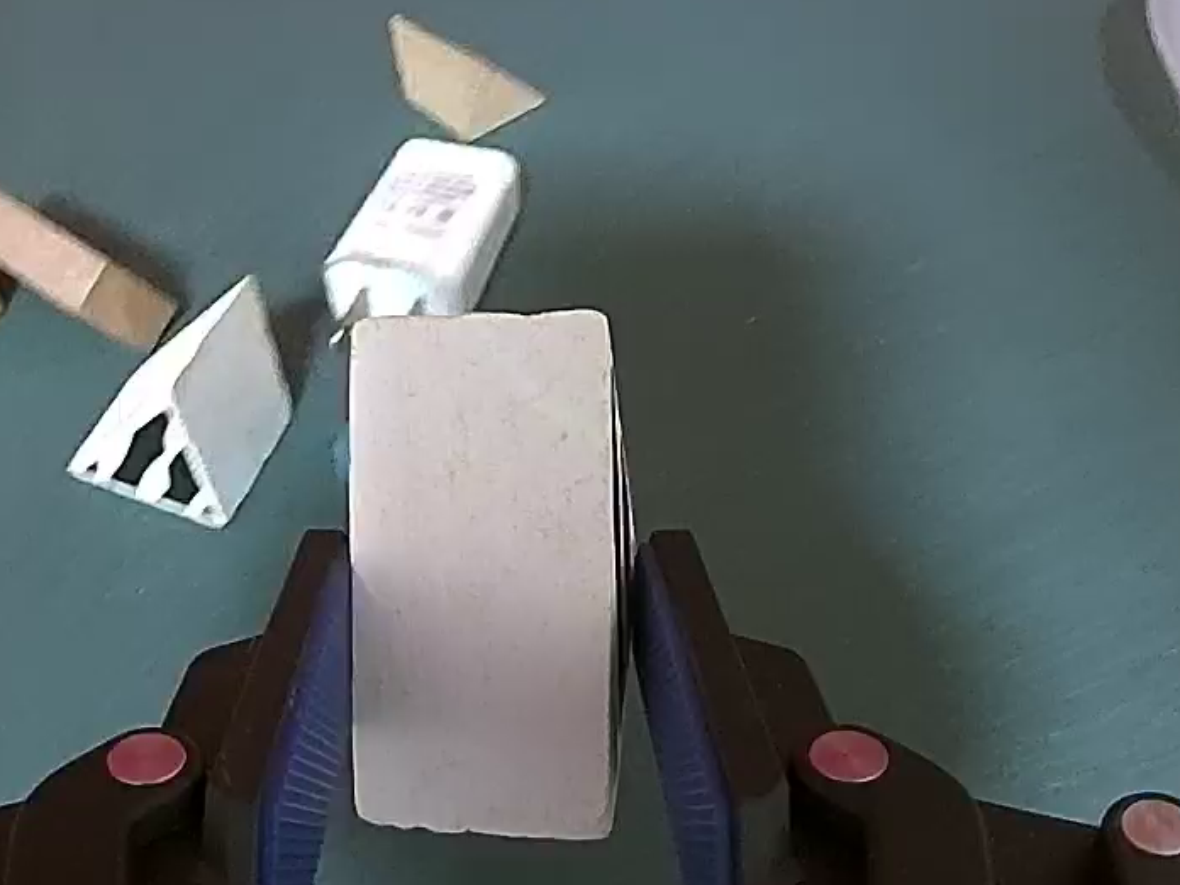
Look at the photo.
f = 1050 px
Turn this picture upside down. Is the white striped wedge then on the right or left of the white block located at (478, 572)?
right

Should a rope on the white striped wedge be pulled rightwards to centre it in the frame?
yes

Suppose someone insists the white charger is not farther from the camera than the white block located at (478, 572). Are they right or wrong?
wrong

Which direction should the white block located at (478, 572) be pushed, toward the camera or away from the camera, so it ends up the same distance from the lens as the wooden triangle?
away from the camera

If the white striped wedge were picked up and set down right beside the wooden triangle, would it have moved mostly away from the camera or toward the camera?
away from the camera

